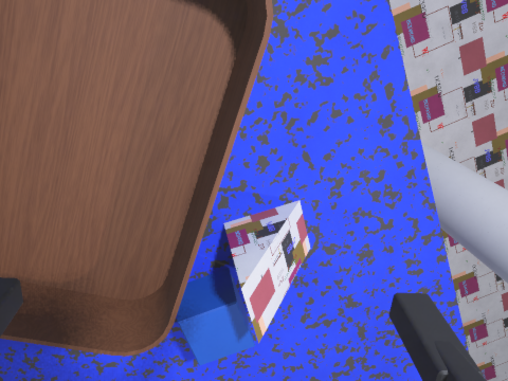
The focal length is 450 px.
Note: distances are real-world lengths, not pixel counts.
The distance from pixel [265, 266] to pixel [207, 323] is 0.074 m.
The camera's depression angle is 64 deg.
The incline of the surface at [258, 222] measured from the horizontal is 90 deg.
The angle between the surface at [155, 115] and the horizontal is 0 deg.
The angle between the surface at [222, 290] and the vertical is 0 deg.
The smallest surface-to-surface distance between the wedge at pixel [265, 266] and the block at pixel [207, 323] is 0.007 m.
